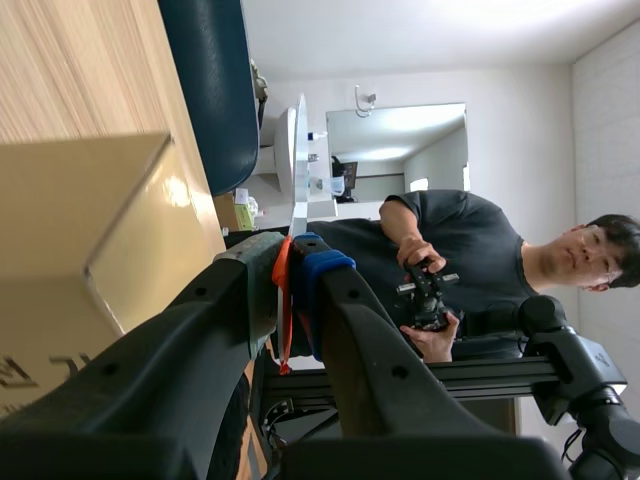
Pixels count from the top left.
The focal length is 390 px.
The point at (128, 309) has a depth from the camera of 141 millimetres.
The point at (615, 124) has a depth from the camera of 2191 millimetres.
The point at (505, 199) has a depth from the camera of 2591 millimetres.
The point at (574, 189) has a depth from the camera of 2559 millimetres.
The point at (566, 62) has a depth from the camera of 2499 millimetres.
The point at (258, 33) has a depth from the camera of 1987 millimetres.
